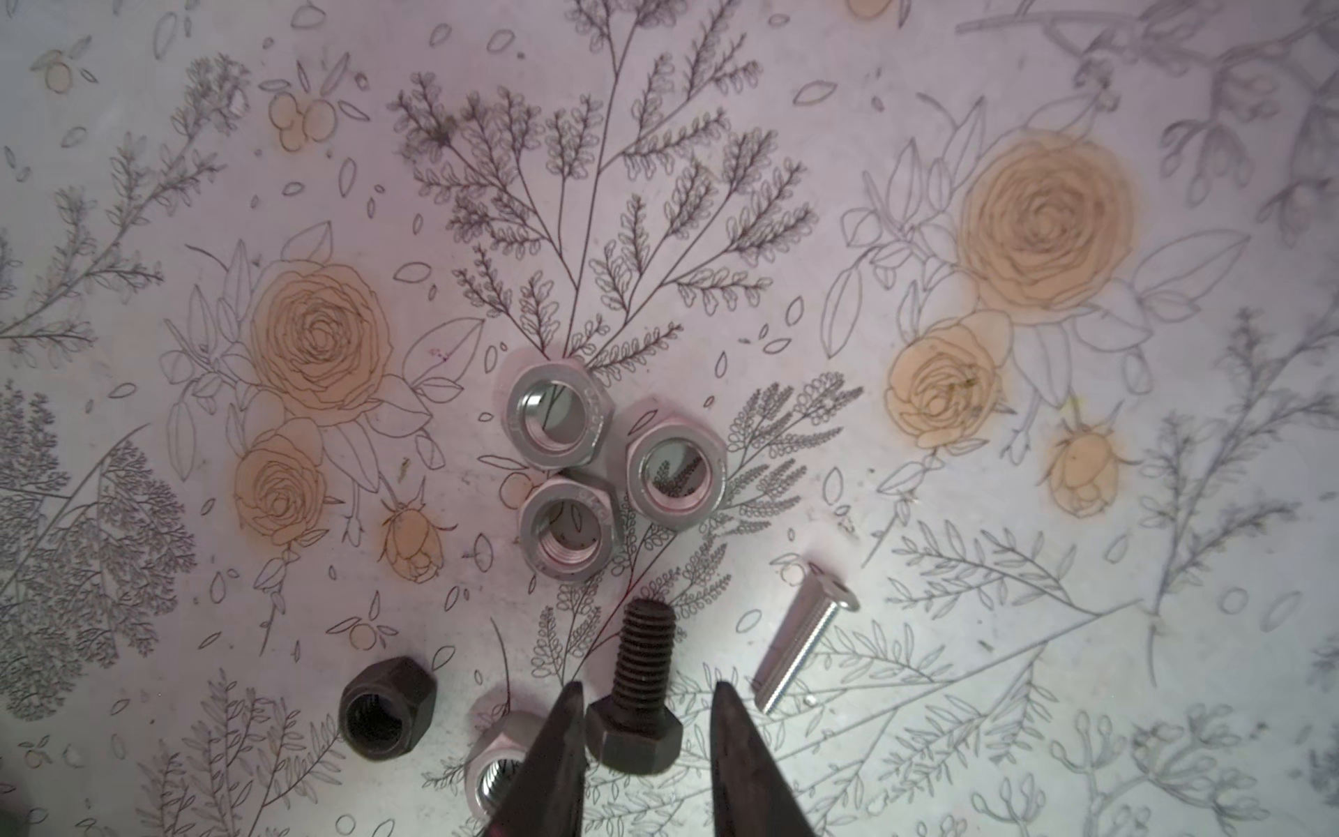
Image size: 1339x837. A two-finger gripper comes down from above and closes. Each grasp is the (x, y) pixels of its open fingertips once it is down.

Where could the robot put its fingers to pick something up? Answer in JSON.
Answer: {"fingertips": [[328, 643], [455, 763]]}

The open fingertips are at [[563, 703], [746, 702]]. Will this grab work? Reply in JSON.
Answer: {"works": true}

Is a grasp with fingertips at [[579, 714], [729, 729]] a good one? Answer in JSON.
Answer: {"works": true}

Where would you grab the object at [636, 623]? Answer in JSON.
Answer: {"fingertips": [[646, 799], [654, 549]]}

